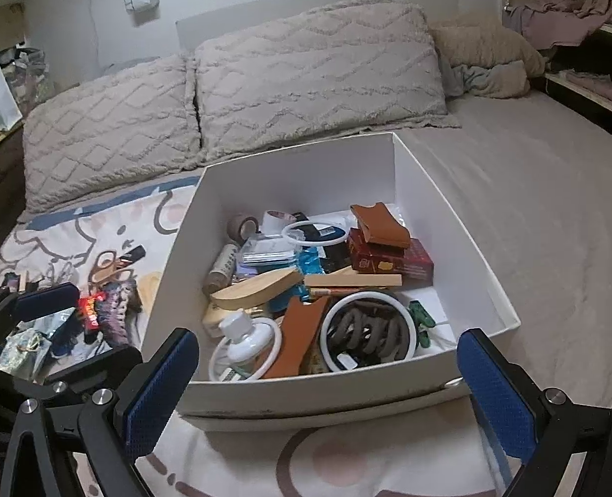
farther target (the spot at pixel 263,17, the spot at pixel 258,478) ... The spot at pixel 263,17
sensor-to-spot at pixel 397,455 distance ... 19.7 cm
the spot at pixel 335,23 vs the spot at pixel 244,263 closest ... The spot at pixel 244,263
